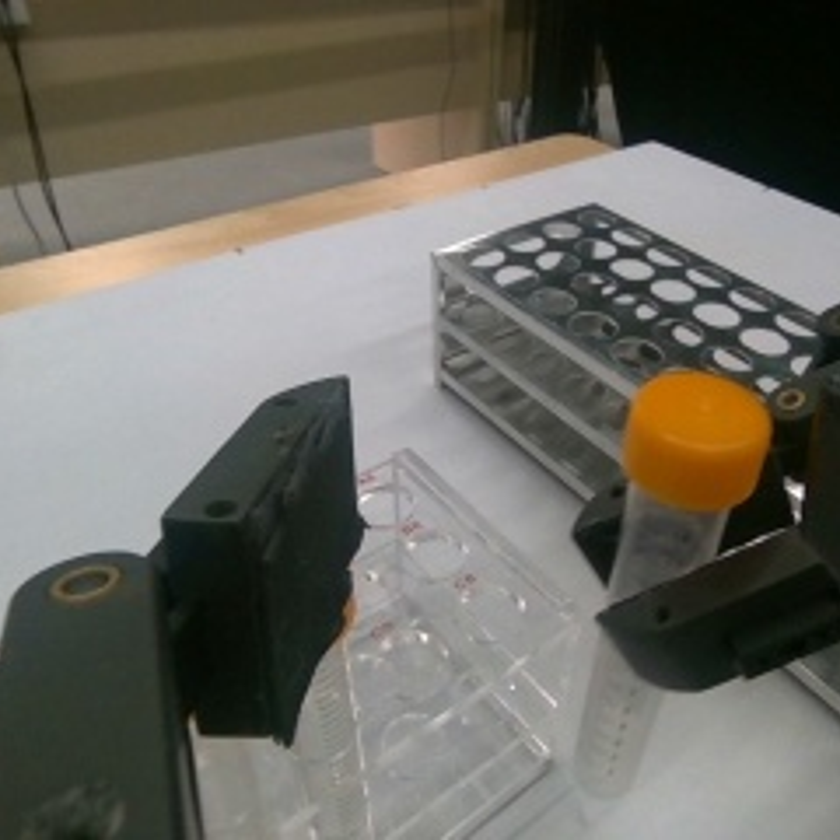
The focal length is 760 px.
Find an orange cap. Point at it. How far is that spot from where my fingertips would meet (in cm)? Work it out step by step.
Where the fingertips would meet: at (571, 433), depth ≈ 11.2 cm
Orange cap: at (698, 442), depth ≈ 10.7 cm
Ahead = object depth − fingertip depth = 10.7 − 11.2 = -0.5 cm
Right of the fingertips ≈ 1.7 cm
Down from the fingertips ≈ 0.1 cm
Straight-line distance = √(ahead² + right² + down²) = √((-0.5)² + 1.7² + 0.1²) = 1.8 cm
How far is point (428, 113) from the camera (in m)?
1.752
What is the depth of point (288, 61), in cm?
152.5
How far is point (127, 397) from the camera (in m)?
0.363
